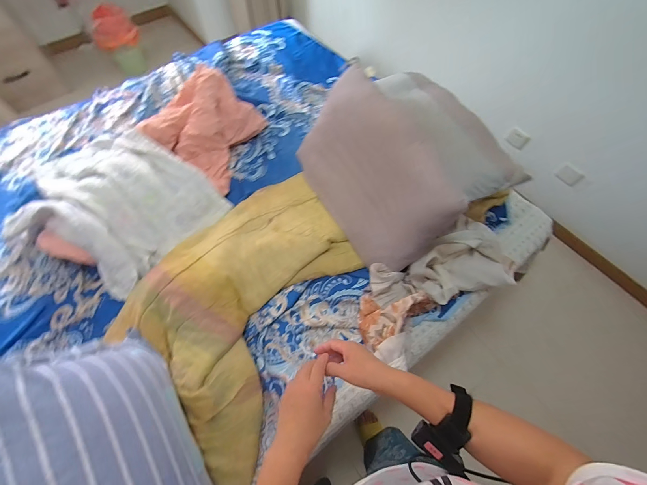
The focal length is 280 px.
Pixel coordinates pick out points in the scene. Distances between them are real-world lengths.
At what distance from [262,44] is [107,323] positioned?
1.573 m

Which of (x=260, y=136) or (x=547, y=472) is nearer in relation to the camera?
(x=547, y=472)

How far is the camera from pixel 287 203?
1038 mm

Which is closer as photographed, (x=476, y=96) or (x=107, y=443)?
(x=107, y=443)

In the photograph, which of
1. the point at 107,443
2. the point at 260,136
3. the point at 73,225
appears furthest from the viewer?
the point at 260,136

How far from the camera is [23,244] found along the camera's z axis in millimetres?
1067

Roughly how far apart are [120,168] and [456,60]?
5.954 ft

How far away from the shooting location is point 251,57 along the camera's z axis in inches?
59.82

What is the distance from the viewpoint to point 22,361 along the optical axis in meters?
0.546

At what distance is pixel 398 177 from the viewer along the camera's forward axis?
2.672 ft

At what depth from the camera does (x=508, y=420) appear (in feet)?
1.165

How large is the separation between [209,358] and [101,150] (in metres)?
1.018

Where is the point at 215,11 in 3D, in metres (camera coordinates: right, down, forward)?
(-0.831, -1.773, 2.171)

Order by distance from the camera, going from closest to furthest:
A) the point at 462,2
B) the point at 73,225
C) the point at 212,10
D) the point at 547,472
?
1. the point at 547,472
2. the point at 73,225
3. the point at 462,2
4. the point at 212,10

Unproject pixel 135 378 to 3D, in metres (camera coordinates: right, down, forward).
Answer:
(-0.434, 0.315, 0.653)

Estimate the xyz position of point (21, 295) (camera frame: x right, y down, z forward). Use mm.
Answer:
(-1046, 184, 980)

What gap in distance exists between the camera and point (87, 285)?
988 mm

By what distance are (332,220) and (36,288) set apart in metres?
1.065

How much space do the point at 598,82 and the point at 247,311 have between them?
1398mm

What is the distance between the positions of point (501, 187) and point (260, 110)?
107.6 centimetres

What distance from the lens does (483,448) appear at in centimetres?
35.3

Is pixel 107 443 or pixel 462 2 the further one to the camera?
pixel 462 2

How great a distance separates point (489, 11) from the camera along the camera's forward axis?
4.416 ft
